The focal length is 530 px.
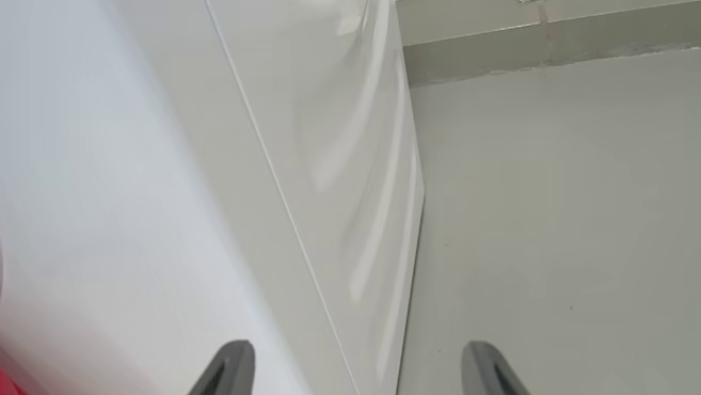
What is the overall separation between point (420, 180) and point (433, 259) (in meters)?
0.109

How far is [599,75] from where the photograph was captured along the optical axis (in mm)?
868

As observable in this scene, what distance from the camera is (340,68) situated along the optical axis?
1.169 ft

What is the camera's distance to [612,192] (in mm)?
638

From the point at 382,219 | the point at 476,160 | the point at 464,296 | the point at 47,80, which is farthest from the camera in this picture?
the point at 476,160

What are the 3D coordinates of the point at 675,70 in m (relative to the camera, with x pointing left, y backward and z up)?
(-0.493, -0.825, 0.188)

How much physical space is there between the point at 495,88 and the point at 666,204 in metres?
0.382

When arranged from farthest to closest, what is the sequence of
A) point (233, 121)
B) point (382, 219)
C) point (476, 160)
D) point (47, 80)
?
point (476, 160)
point (382, 219)
point (233, 121)
point (47, 80)

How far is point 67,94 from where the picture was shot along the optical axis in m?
0.174

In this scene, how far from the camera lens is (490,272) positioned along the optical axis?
0.578m

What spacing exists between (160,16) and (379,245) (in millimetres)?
284

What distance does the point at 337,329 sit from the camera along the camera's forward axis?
31.5cm

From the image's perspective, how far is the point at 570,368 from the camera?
0.458 metres

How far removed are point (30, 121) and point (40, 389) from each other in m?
0.219

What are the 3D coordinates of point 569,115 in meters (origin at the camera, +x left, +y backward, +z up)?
(-0.321, -0.793, 0.116)

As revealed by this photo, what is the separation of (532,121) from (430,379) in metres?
0.474

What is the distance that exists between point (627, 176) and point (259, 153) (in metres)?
0.567

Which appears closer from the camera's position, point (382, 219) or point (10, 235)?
point (10, 235)

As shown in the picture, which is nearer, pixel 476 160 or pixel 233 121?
pixel 233 121

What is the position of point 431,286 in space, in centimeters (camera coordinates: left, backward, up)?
(-9.2, -58.0, -10.2)

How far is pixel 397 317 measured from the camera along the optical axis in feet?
1.607

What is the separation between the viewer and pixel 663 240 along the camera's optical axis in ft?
1.824

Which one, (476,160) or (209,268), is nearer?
(209,268)
